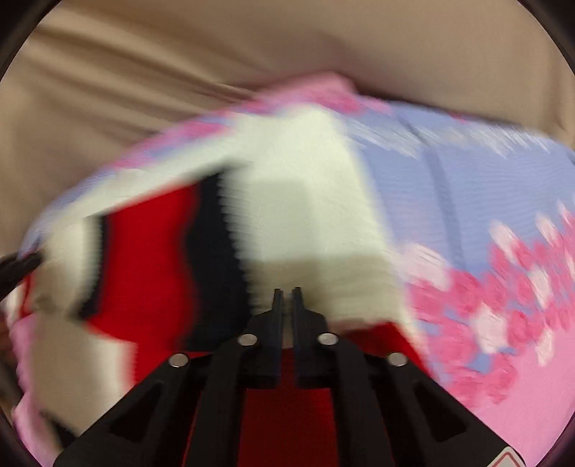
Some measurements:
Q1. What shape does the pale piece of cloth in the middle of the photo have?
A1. It is roughly a rectangle with soft, folded edges.

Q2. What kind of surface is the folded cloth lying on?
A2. It is lying on a soft fabric surface with pink and blue areas and a pale pattern.

Q3. checking depth order, pixel column 278, row 81 or the spot located at column 306, row 200 nearer the camera? Use a full sentence.
A3. The nearer to the camera, of pixel column 278, row 81 and the spot located at column 306, row 200, is the spot located at column 306, row 200.

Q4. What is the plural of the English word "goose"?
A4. Geese

Q5. the depth at pixel column 111, row 280? Answer in a sentence.
A5. The camera's distance to pixel column 111, row 280 comes out to 15.7 centimetres.

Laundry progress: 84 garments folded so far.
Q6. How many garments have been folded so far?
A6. 84 garments

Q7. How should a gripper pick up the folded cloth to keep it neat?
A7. Pinch the folded layers together and lift slowly.

